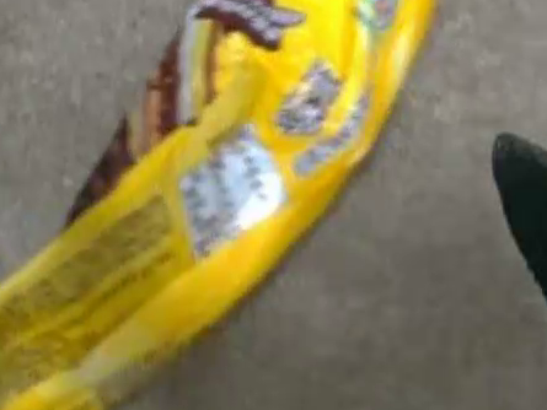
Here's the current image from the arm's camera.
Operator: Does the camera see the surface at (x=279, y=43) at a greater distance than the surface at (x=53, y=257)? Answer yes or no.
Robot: yes
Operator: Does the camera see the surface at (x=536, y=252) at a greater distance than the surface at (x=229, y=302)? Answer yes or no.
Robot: no
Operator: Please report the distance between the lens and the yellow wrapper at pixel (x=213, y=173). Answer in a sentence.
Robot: I'd say 17.4 cm.
